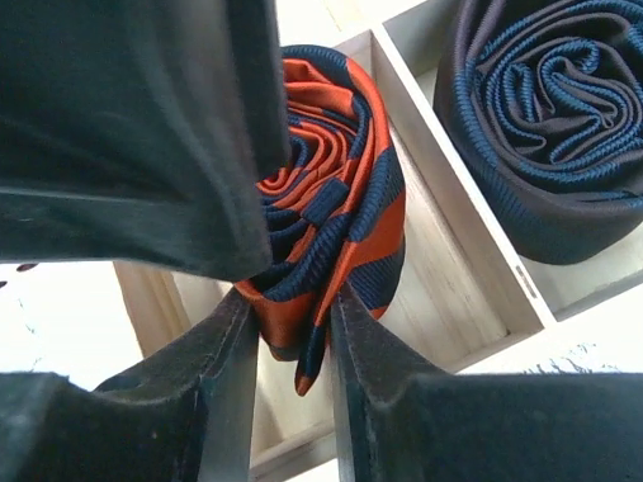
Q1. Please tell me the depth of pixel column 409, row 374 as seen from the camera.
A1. Roughly 78 millimetres.

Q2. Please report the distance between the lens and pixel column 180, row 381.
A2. Looks like 76 millimetres.

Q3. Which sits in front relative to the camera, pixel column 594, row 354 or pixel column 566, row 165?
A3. Pixel column 566, row 165 is in front.

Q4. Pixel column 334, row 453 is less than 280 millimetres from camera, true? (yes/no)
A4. yes

